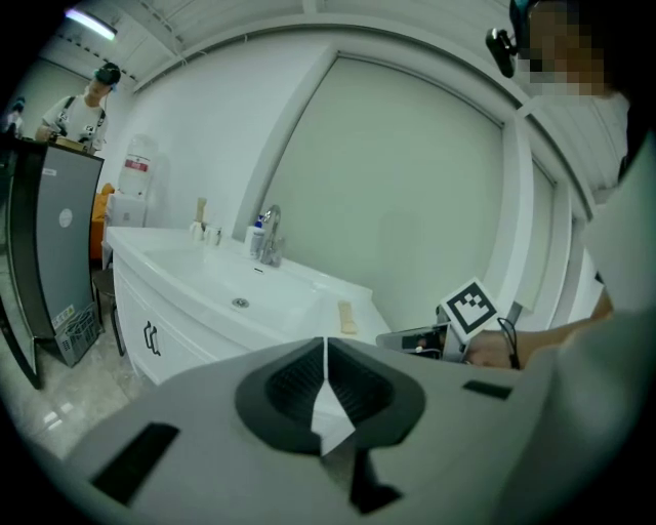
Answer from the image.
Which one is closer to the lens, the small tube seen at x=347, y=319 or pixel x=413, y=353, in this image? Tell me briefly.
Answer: Pixel x=413, y=353 is the nearer one.
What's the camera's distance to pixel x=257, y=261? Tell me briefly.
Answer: Maybe 660 mm.
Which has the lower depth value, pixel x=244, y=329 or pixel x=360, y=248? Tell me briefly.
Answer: pixel x=244, y=329
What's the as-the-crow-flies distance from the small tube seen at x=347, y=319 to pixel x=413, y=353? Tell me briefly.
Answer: It comes to 272 mm.
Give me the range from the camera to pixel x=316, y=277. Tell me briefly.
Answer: Looks like 727 mm.
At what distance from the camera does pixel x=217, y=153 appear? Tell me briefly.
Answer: I'd say 685 mm.
